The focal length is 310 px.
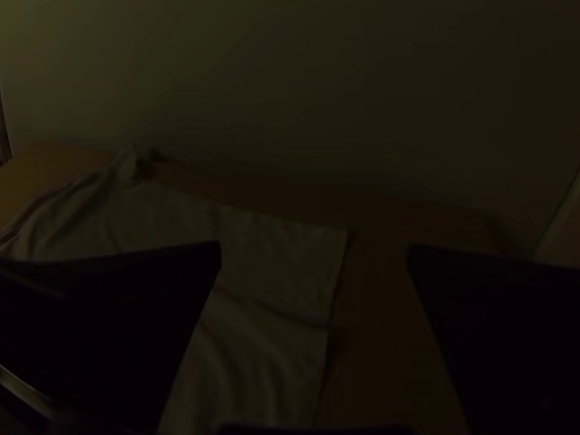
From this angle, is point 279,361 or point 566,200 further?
point 566,200

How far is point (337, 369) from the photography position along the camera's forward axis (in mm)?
320

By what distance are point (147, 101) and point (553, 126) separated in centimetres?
85.0

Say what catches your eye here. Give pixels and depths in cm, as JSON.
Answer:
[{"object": "shirt", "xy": [254, 326], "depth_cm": 35.5}]

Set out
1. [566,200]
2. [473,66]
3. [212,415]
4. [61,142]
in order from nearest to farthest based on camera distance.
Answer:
[212,415], [473,66], [566,200], [61,142]

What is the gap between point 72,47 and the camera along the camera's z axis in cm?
51.5

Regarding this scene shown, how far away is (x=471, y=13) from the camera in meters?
0.338

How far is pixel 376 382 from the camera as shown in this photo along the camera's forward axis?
12.00 inches

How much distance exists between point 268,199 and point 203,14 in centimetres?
35.1

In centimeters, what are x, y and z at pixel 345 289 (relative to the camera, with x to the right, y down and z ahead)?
(7.3, 9.9, 40.7)

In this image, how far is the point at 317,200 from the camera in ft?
1.792

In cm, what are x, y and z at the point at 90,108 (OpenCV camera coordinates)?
(-51.2, -25.3, 62.6)

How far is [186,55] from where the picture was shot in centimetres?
49.3

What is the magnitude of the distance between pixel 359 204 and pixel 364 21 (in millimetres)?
314

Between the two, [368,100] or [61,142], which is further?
[61,142]

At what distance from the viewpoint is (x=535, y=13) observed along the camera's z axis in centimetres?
29.8

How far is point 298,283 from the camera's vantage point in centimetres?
41.0

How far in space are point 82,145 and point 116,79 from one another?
0.927 feet
